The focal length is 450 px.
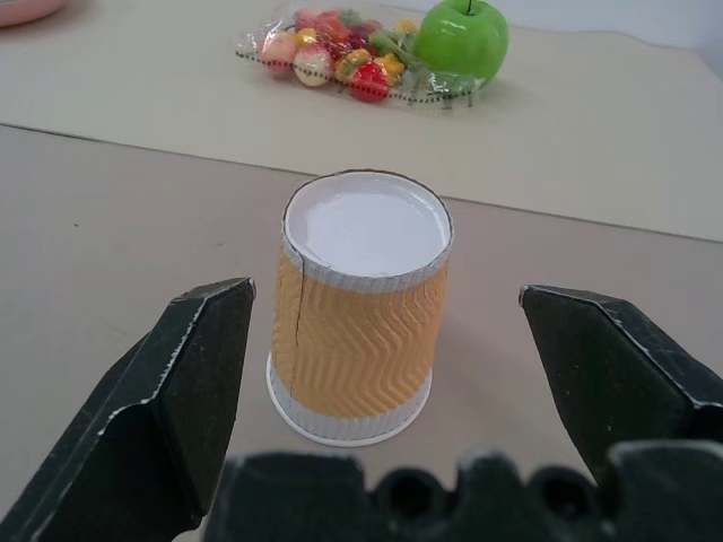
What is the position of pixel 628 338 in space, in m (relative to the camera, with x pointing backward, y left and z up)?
(-0.068, -0.042, -0.011)

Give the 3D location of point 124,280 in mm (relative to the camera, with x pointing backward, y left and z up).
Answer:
(-218, 113, -5)

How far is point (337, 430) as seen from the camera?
16.6 cm

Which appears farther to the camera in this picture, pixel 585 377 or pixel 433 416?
pixel 433 416

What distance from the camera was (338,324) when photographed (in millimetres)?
137

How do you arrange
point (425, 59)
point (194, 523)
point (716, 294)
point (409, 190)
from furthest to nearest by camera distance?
point (425, 59)
point (716, 294)
point (409, 190)
point (194, 523)

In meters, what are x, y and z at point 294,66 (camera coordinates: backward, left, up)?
(-0.374, 0.051, 0.173)

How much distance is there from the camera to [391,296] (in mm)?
132

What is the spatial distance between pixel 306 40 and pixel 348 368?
327 mm

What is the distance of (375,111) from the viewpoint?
1.233ft

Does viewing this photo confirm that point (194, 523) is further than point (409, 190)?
No

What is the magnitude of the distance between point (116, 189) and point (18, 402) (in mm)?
145

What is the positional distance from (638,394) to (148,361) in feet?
0.23

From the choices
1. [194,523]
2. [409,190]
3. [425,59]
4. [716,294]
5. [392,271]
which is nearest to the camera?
[194,523]

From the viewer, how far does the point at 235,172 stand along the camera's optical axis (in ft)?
0.97

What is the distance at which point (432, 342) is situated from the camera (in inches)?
6.38

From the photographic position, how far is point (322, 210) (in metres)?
0.15

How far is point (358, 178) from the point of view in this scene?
6.31 inches

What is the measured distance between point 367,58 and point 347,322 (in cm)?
30.3

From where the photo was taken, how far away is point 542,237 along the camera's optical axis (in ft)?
0.90

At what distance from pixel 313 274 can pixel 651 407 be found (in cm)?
8.9

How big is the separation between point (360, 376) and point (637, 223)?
0.25 meters

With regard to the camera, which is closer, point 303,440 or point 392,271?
point 392,271
